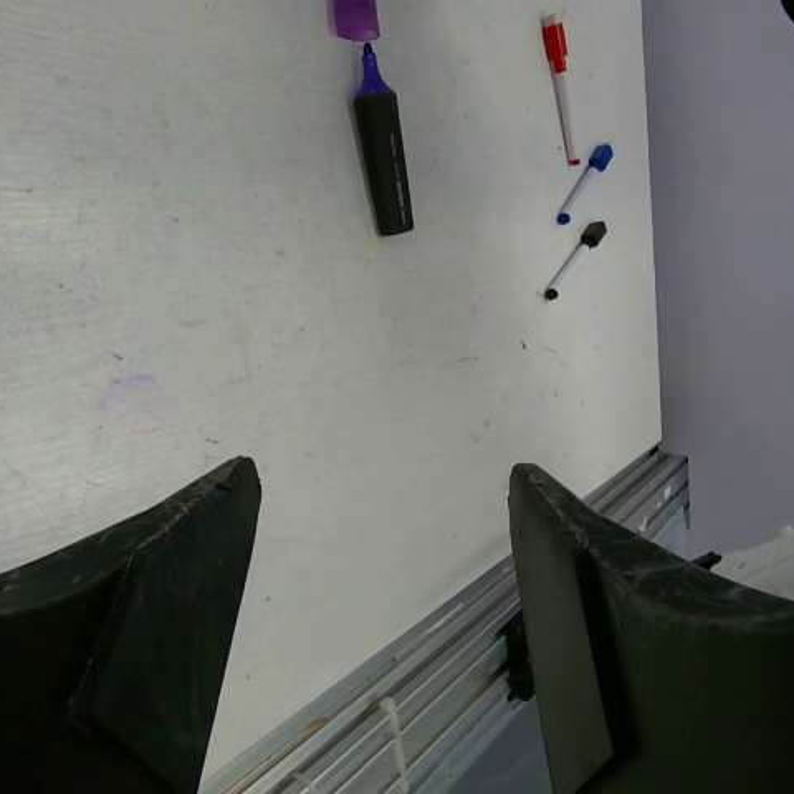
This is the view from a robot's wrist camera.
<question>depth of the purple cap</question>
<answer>0.332 meters</answer>
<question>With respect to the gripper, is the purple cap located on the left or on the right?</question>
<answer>Left</answer>
